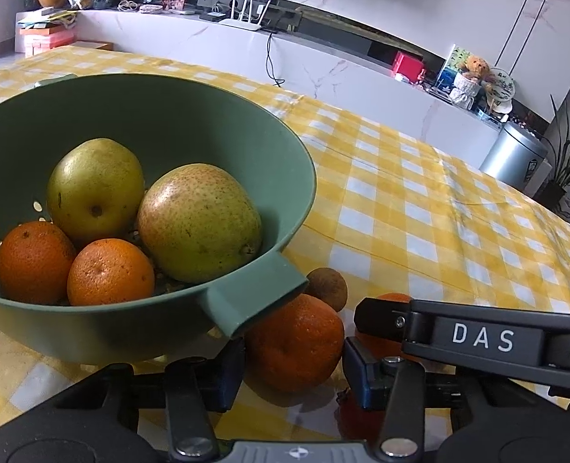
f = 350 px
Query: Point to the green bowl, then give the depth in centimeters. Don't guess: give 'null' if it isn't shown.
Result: [249, 136], 21.5 cm
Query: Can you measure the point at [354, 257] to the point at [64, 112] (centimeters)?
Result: 23.2 cm.
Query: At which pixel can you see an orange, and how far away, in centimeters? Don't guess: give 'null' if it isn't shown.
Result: [296, 342], 13.0 cm
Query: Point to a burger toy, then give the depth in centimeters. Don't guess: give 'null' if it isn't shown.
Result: null
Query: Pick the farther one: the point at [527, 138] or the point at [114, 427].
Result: The point at [527, 138].
